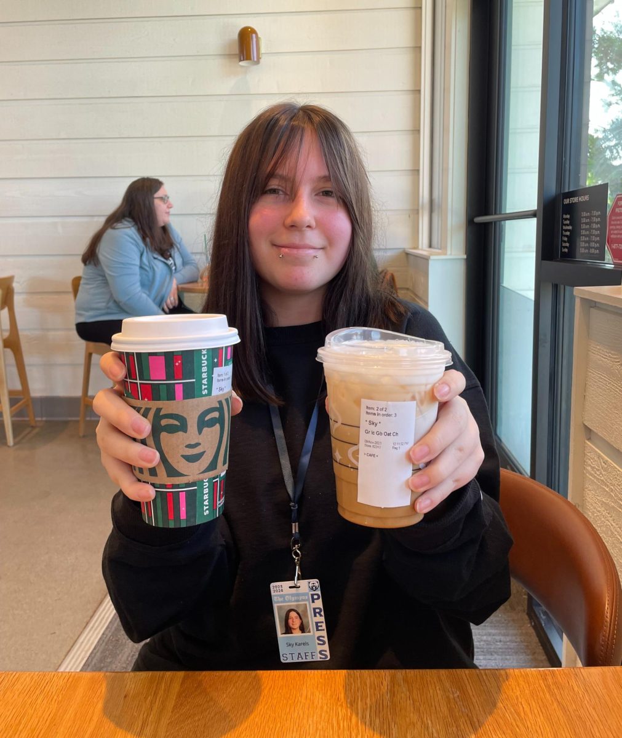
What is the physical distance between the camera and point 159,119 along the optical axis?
152 inches

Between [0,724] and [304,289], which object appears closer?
[0,724]

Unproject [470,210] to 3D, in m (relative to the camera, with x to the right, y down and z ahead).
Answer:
(0.79, -0.78, 3.01)

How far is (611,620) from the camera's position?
741mm

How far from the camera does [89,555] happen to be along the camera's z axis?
2.45 meters

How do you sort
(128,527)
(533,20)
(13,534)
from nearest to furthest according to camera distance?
(128,527), (533,20), (13,534)

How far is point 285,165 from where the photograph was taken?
101 cm

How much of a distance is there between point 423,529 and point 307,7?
3826 millimetres

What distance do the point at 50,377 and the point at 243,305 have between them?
11.8ft

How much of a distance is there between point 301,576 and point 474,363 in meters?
2.43

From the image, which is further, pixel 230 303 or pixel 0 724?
pixel 230 303

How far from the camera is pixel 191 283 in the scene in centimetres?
388

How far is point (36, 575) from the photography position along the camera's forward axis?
2309mm

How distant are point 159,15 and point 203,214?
120 cm

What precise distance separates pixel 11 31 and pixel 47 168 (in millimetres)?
830

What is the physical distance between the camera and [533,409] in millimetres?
1960

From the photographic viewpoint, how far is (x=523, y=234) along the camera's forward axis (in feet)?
7.68

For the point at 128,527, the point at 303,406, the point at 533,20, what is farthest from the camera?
the point at 533,20

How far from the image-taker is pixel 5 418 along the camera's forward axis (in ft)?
12.0

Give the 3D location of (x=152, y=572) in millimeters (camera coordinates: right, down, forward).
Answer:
(-213, 274, 819)

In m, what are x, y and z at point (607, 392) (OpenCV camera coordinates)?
(0.47, 0.04, 0.97)

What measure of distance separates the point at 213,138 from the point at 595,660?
374 centimetres

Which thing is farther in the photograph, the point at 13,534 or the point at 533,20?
the point at 13,534
